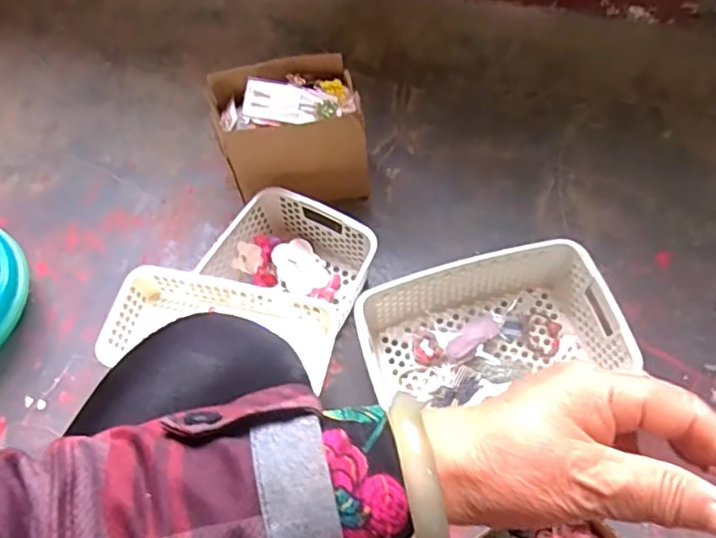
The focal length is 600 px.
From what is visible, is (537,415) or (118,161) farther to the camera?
(118,161)

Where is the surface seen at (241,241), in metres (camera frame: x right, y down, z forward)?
(-0.162, -0.038, 0.833)

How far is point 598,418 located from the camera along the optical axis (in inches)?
9.37

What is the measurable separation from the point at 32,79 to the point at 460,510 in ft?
3.769

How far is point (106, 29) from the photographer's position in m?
1.091

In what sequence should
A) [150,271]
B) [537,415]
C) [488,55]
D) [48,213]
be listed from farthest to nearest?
[488,55]
[48,213]
[150,271]
[537,415]

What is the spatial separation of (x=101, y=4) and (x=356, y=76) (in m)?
0.528

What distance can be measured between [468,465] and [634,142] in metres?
0.862

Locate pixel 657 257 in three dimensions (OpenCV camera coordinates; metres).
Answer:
(0.425, -0.016, 0.875)

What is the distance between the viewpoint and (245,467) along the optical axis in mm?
246

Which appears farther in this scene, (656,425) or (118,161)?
(118,161)

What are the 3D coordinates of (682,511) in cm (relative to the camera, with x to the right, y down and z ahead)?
(11.7, 8.8, 22.3)

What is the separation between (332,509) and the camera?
239mm

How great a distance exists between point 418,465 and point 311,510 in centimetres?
4.6

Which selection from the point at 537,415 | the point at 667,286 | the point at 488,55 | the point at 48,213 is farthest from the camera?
the point at 488,55

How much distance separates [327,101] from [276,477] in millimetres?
646

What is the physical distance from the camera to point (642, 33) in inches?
41.76

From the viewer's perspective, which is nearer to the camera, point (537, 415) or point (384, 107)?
point (537, 415)

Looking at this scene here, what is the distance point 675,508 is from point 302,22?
1058 millimetres

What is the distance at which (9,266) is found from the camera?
2.602ft

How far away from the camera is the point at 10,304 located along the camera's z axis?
804 millimetres

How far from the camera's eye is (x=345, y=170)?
2.840 feet

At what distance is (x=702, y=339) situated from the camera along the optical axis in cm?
80.9
